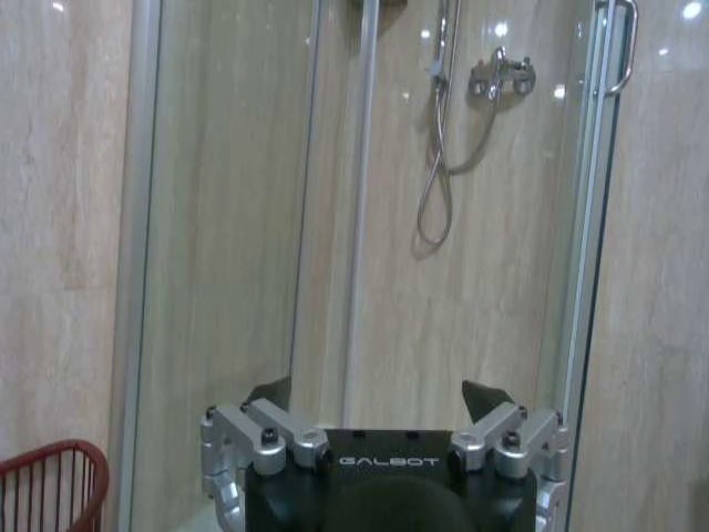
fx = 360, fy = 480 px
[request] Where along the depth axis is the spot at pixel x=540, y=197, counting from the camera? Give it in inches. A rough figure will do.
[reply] Roughly 46 inches.
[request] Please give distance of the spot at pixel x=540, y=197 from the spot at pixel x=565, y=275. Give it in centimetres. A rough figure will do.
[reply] Roughly 44 centimetres.
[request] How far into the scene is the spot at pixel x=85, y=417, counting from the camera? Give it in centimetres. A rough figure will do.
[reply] Roughly 67 centimetres.
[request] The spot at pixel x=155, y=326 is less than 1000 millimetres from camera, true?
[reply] Yes.
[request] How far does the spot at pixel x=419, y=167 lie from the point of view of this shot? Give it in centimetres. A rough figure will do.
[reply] Roughly 131 centimetres.
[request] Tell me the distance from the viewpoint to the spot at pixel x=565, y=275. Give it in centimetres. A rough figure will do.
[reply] Roughly 79 centimetres.
